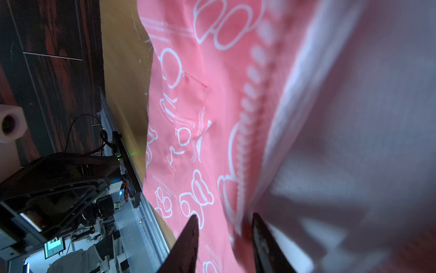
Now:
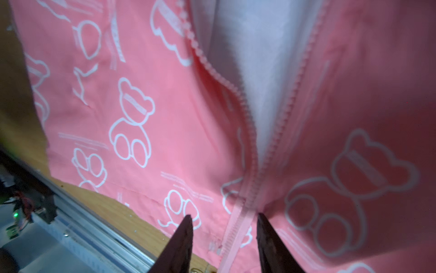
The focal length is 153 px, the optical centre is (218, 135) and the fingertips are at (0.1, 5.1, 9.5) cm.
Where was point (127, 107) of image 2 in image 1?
[195, 189]
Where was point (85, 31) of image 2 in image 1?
[182, 131]
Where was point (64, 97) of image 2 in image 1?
[161, 154]
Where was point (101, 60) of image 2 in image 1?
[187, 150]
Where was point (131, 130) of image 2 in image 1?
[193, 203]
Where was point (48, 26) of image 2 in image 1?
[163, 117]
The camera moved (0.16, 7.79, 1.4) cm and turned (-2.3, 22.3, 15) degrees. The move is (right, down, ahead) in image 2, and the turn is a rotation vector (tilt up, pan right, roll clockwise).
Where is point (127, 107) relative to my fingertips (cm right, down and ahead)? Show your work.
In image 1: (195, 189)
Lens distortion: small
Without the rotation = (195, 189) rotated by (2.3, -22.3, -15) degrees = (145, 201)
Disparity in y = 201 - 107 = 94 px
Pixels from centre = 201 - 135 = 66 px
Depth = (focal length × move down - pixels from centre × move ahead) / disparity = (153 × 7.79 - 66 × 1.4) / 94 = (1191.87 - 92.4) / 94 = 1099.47 / 94 = 11.7 cm
Right of the camera = (x - centre x) × depth / focal length = (127 - 218) × 11.7 / 153 = -7.0 cm
Down from the camera = (y - centre y) × depth / focal length = (107 - 135) × 11.7 / 153 = -2.1 cm
Offset = (right, down, depth) - fingertips = (-7.0, -2.1, 11.7) - (0.1, 5.1, 9.5) = (-7.1, -7.2, 2.2) cm
Would closing now pinch that exact spot? no
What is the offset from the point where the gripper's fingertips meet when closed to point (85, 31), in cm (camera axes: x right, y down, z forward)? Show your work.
In image 1: (182, 131)
Lens distortion: small
Without the rotation = (182, 131) rotated by (2.3, -22.3, -15) degrees = (109, 144)
Disparity in y = 144 - 31 = 113 px
Pixels from centre = 144 - 135 = 9 px
Depth = (focal length × move down - pixels from centre × move ahead) / disparity = (153 × 7.79 - 9 × 1.4) / 113 = (1191.87 - 12.6) / 113 = 1179.27 / 113 = 10.4 cm
Right of the camera ≈ -9.1 cm
Down from the camera ≈ -6.6 cm
Offset = (right, down, depth) - fingertips = (-9.1, -6.6, 10.4) - (0.1, 5.1, 9.5) = (-9.2, -11.7, 0.9) cm
Would closing now pinch that exact spot? no
